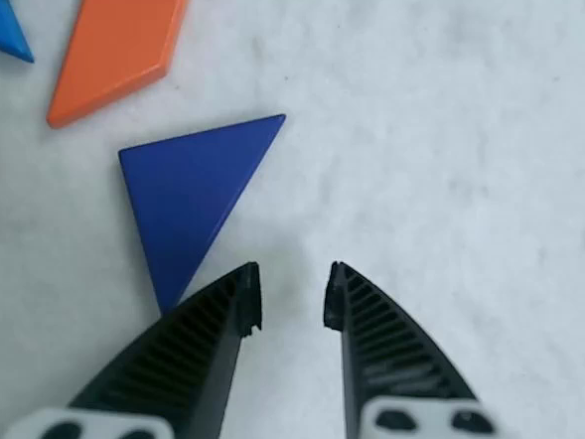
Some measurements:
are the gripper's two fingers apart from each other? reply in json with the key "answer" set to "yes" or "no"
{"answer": "yes"}
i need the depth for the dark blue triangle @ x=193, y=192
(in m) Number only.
0.154
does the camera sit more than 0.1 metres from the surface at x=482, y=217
yes
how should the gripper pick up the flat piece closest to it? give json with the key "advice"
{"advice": "line the fingers up on either side of the piece, go down close to the surface and squeeze gently near its middle, since slanted edges can make it twist or slip out"}
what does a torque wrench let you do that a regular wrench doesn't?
it lets you tighten a bolt to a specific torque.
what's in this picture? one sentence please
a dark blue triangle, part of an orange piece and the tip of a brighter blue piece lie on a pale mottled surface, with two black ridged gripper fingers at the bottom.
